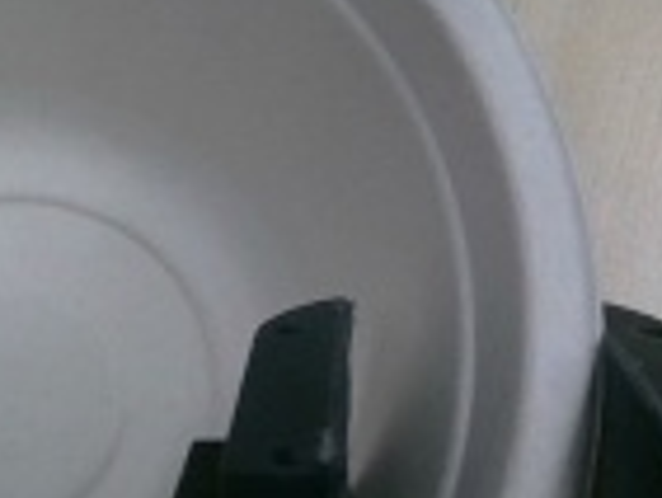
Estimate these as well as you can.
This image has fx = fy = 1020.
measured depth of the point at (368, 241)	4.6 inches.
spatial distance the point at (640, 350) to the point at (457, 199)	1.0 inches.
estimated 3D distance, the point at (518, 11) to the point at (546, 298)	3.2 inches.
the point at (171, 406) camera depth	5.3 inches.
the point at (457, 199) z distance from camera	4.0 inches.
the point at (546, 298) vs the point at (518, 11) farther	The point at (518, 11).
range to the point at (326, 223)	4.9 inches.
